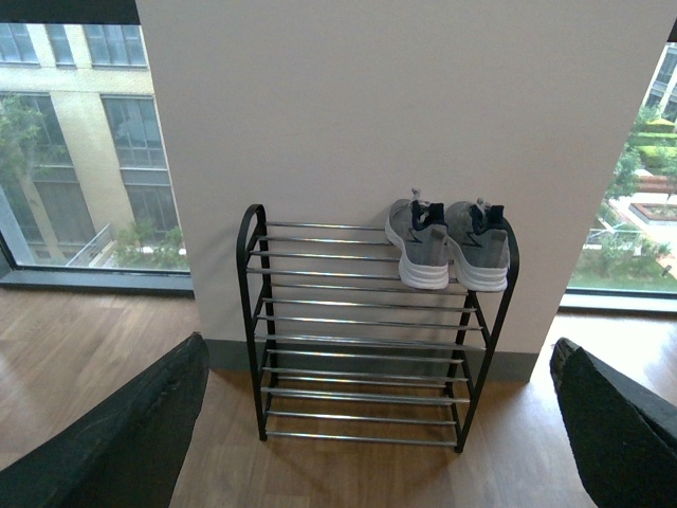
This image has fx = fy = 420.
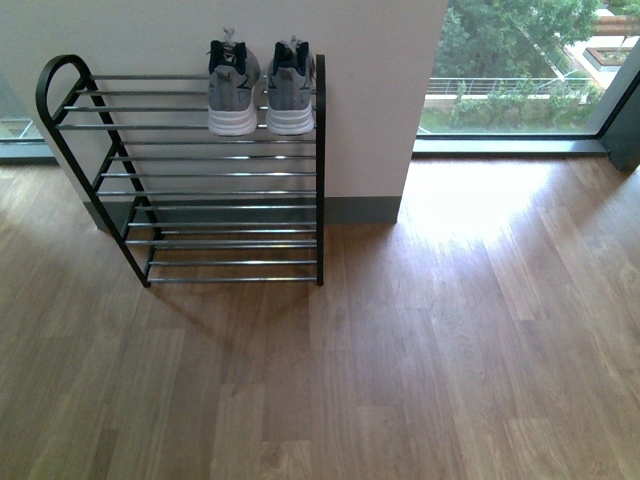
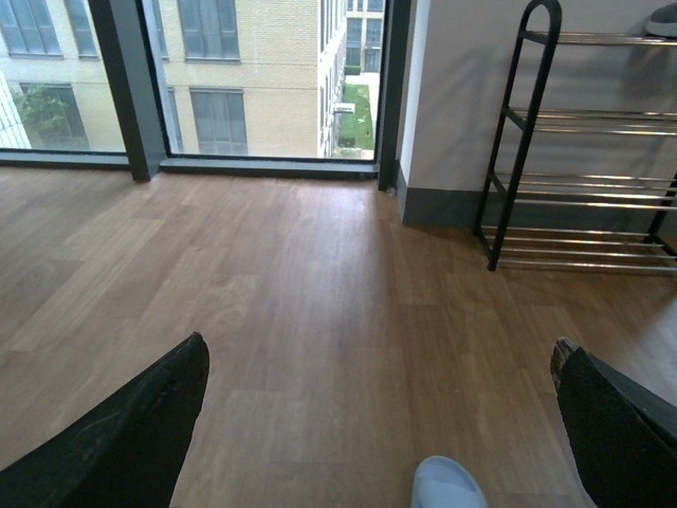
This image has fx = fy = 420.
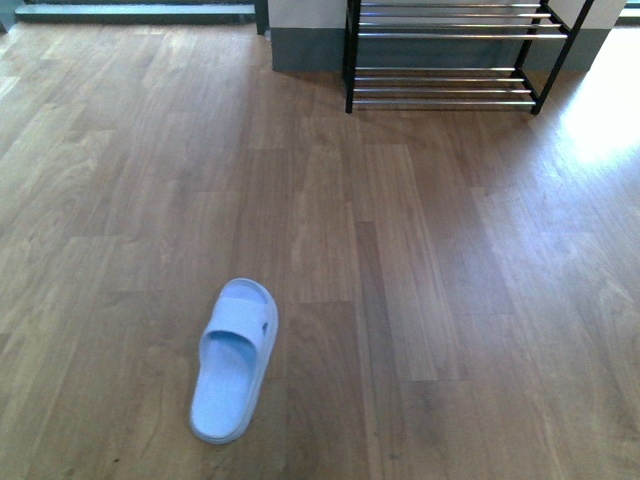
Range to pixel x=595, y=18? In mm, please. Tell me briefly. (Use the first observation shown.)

The z-distance from the camera to pixel x=595, y=18 is 630 millimeters.

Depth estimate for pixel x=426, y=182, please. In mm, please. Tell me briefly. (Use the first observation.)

Along the camera's viewing axis, pixel x=426, y=182 is 796 millimeters out.

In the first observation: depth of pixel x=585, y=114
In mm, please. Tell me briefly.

By my estimate, pixel x=585, y=114 is 712 millimeters from the camera.

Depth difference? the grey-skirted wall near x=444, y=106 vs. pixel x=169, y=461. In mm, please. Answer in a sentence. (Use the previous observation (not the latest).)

From the viewpoint, the grey-skirted wall near x=444, y=106 is farther than pixel x=169, y=461 by approximately 984 millimeters.

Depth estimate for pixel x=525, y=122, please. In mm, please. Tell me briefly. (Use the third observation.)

Pixel x=525, y=122 is at a depth of 849 millimeters.

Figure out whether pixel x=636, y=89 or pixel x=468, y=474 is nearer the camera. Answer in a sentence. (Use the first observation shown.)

Looking at pixel x=468, y=474 and pixel x=636, y=89, what sits nearer the lens is pixel x=636, y=89.

